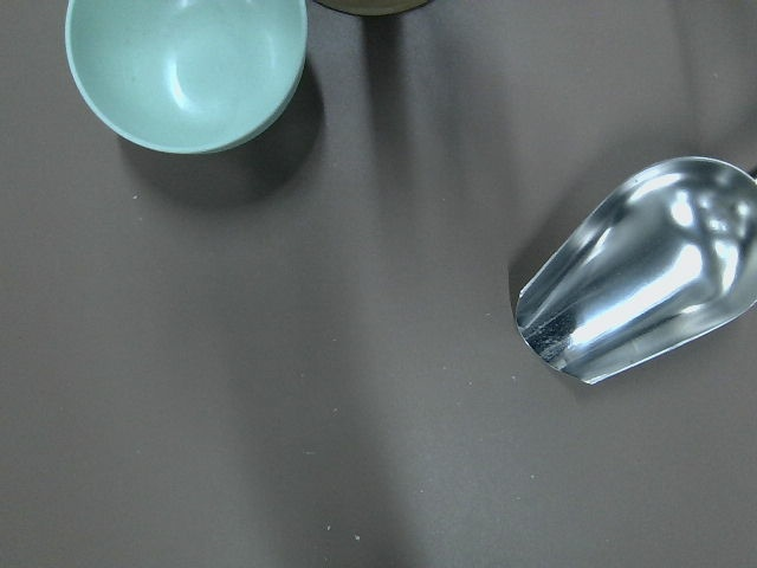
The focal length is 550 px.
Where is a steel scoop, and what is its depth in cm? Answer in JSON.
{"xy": [655, 271], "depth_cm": 31.0}
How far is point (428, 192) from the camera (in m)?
0.342
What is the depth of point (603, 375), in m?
0.320
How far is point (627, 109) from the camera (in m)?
0.336
